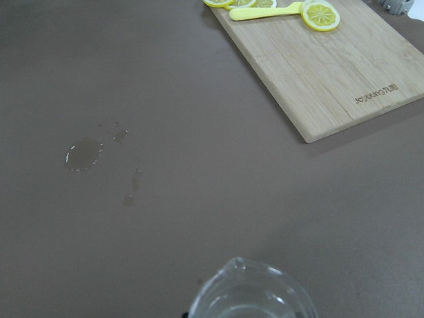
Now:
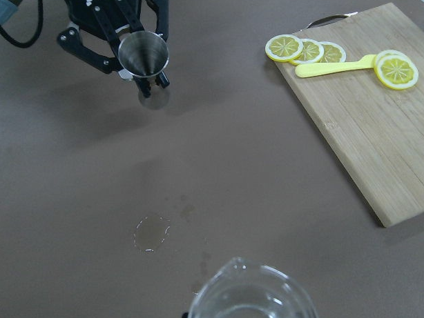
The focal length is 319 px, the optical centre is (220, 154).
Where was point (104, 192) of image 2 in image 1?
[36, 121]
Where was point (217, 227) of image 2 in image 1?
[151, 148]
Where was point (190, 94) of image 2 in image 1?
[128, 36]
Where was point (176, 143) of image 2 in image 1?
[112, 78]
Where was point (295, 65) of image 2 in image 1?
[230, 9]
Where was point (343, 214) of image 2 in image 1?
[270, 134]
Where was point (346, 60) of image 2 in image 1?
[276, 6]
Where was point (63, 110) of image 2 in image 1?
out of view
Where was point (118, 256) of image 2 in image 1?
[48, 176]
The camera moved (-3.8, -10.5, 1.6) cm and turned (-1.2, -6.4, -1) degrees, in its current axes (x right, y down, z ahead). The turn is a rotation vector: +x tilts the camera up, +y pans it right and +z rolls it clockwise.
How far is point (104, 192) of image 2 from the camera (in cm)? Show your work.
Same point in image 1: (36, 121)
Lens distortion: small
With the camera's turn undone = (36, 121) rotated by (1.2, 6.4, 1) degrees = (81, 113)
Parallax in y = 113 - 192 = -79 px
Pixels from centre = 113 - 154 = -41 px
Depth = (focal length * move down - pixels from centre * move ahead) / parallax = (319 * (-10.5) - (-41) * 1.6) / (-79) = (-3349.5 - (-65.6)) / (-79) = -3283.9 / (-79) = 41.6 cm
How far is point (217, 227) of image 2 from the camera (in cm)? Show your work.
Same point in image 1: (151, 148)
Lens distortion: small
With the camera's turn undone = (151, 148) rotated by (1.2, 6.4, 1) degrees = (188, 141)
Parallax in y = 141 - 227 = -86 px
Pixels from centre = 141 - 154 = -13 px
Depth = (focal length * move down - pixels from centre * move ahead) / parallax = (319 * (-10.5) - (-13) * 1.6) / (-86) = (-3349.5 - (-20.8)) / (-86) = -3328.7 / (-86) = 38.7 cm
